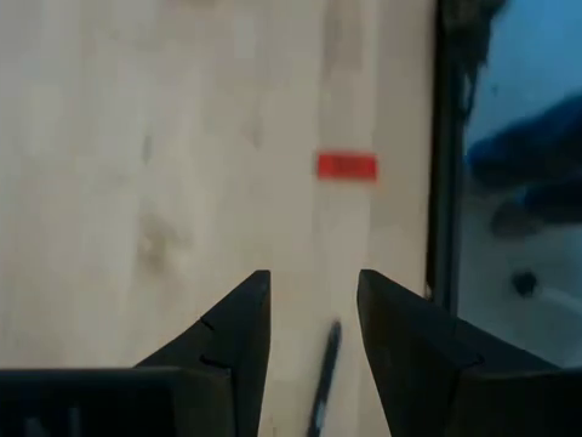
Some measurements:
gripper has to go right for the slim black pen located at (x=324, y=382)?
Yes.
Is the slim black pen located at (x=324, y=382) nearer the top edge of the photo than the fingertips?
No.
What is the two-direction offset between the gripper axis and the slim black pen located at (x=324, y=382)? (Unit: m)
right 0.027 / down 0.170
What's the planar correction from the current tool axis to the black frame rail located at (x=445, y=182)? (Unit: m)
right 0.130 / down 0.025
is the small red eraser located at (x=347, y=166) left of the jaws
No.
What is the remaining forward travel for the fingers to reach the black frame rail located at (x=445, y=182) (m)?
0.223
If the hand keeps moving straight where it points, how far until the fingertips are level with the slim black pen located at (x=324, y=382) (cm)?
15.2
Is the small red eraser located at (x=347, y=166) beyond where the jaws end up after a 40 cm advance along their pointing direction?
No.
